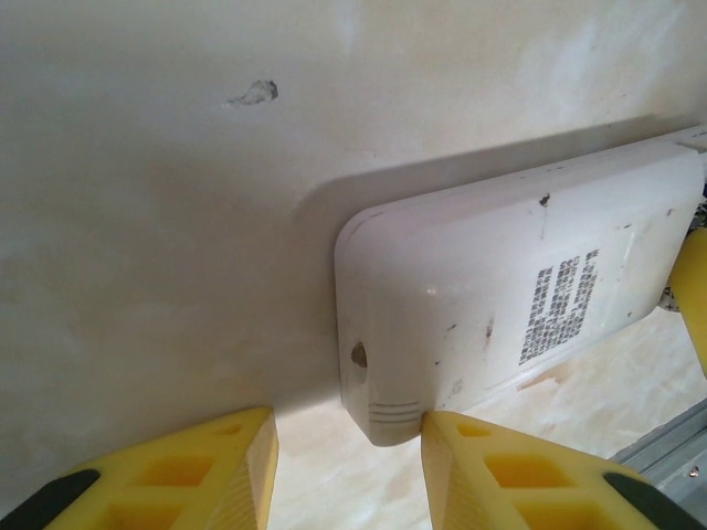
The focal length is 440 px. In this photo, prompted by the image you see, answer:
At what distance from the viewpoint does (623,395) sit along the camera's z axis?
188mm

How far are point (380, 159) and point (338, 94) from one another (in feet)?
0.046

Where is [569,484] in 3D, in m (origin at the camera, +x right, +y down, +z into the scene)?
(0.032, 0.031, 0.062)

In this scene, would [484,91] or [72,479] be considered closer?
[72,479]

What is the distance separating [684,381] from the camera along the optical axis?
0.730ft

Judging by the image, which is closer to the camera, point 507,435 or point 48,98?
point 48,98

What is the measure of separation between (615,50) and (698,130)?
0.043 m

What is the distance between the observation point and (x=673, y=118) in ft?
0.388

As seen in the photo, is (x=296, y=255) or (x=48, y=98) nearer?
(x=48, y=98)

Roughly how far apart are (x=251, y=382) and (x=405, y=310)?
0.034 metres

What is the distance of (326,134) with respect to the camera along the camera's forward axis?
7.1 cm

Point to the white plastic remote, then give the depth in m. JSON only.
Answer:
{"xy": [497, 298], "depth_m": 0.082}

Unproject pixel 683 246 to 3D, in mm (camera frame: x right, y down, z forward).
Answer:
(93, -6, 119)

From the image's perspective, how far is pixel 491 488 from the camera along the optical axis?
0.197 feet

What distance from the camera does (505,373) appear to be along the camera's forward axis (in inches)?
3.79

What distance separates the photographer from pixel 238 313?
3.02 inches

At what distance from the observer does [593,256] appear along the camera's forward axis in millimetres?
93

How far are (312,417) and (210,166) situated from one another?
60 mm
